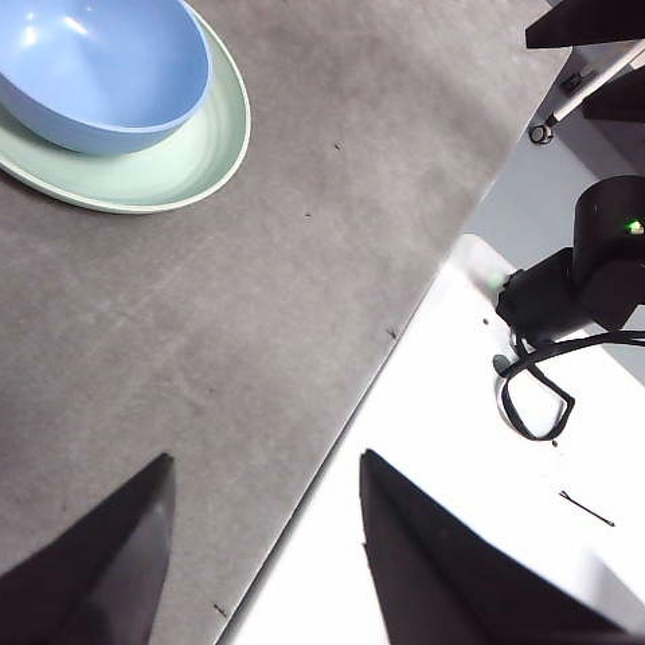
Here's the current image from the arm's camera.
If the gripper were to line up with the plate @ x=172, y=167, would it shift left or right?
Left

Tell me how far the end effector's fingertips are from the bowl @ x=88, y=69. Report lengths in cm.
Approximately 35.4 centimeters

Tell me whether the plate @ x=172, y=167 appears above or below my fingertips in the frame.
Above

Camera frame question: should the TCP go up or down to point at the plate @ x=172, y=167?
Up

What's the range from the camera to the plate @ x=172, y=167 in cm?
Approximately 40.1 centimeters

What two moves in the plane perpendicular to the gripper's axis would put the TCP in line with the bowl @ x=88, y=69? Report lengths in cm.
Left: 11.8 centimeters / up: 8.6 centimeters

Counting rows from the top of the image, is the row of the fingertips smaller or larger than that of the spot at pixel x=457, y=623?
Smaller

